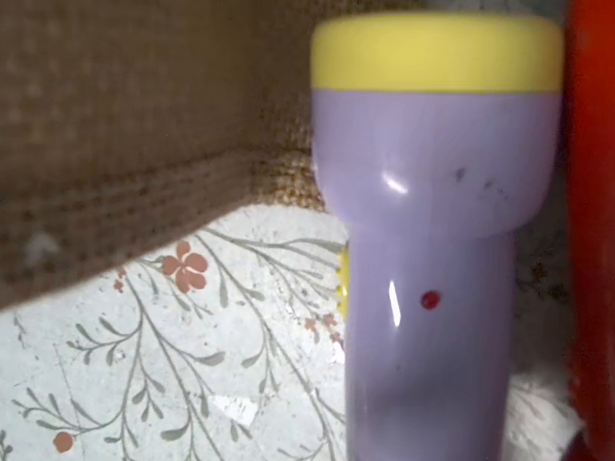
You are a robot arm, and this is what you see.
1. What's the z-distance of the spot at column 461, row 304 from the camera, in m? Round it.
roughly 0.08 m
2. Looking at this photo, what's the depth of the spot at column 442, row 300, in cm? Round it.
roughly 8 cm
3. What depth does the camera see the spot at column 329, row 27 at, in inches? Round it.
roughly 3 in
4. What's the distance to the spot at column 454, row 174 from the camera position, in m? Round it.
roughly 0.07 m
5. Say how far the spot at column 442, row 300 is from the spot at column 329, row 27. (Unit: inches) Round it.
roughly 2 in
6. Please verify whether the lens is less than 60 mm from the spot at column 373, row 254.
no
